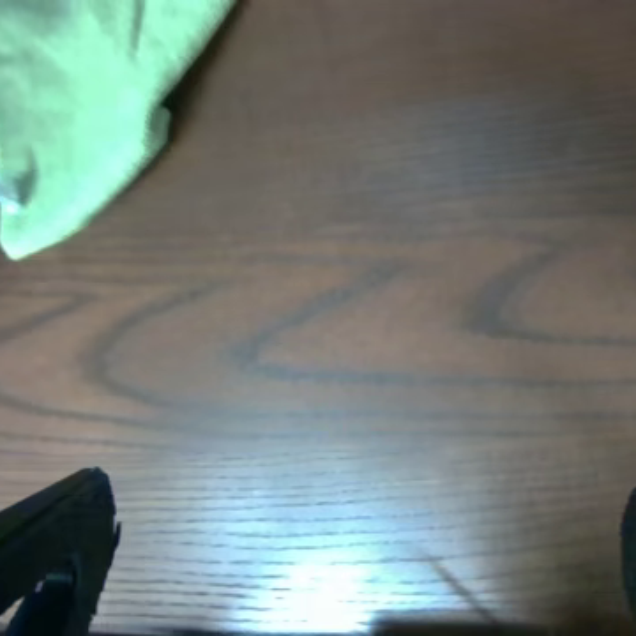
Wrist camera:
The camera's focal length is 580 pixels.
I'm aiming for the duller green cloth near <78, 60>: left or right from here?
Left.
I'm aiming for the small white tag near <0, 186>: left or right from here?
Left.
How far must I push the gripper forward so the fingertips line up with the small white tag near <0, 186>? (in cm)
28.3 centimeters.
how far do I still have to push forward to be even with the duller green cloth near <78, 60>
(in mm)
320 millimeters.
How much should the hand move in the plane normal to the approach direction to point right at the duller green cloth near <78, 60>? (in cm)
18.3 centimeters to the left / 6.8 centimeters up.
